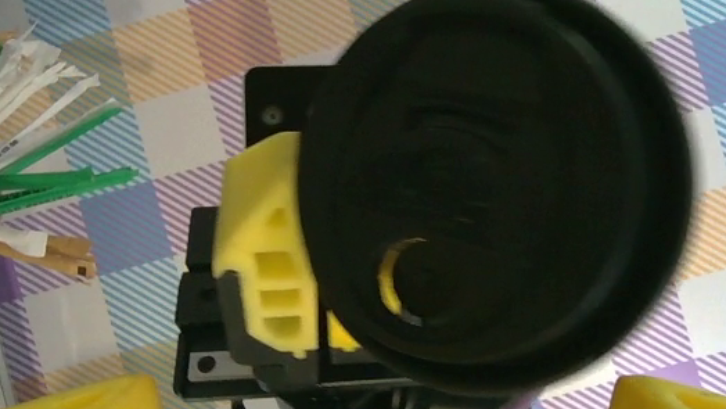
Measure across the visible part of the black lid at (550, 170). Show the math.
True span ≈ 7.7 cm
Endpoints: (305, 236), (683, 135)
Span in pixels = √((683 - 305)² + (236 - 135)²) = 391 px
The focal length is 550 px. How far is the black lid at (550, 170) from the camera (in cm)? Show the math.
Distance = focal length × true span / span in pixels = 550 × 7.7 / 391 = 10.8 cm
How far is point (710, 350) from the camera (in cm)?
59.8
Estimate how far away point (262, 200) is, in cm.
12.9
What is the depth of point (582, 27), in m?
0.101
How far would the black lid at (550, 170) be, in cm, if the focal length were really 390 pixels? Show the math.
Distance = focal length × true span / span in pixels = 390 × 7.7 / 391 = 7.7 cm
